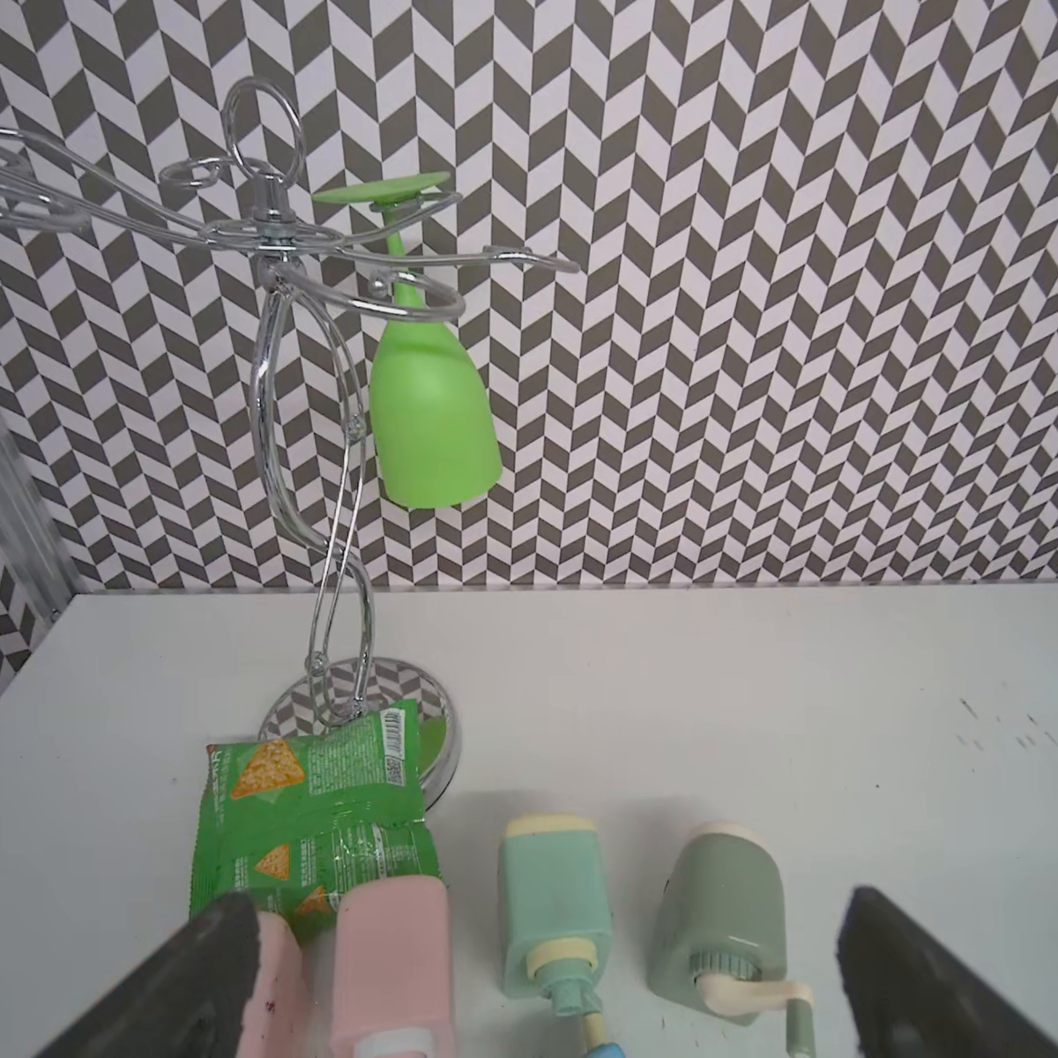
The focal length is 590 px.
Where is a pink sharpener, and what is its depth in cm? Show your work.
Location: (394, 951)
Edges: (333, 966), (451, 966)
Apparent size = 451 − 333 = 118 px
Actual size ≈ 5.2 cm
Depth = focal length × actual size / apparent size = 590 × 5.2 / 118 = 26.0 cm
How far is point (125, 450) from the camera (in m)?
0.49
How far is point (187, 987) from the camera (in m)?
0.07
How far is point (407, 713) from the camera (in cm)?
39.4
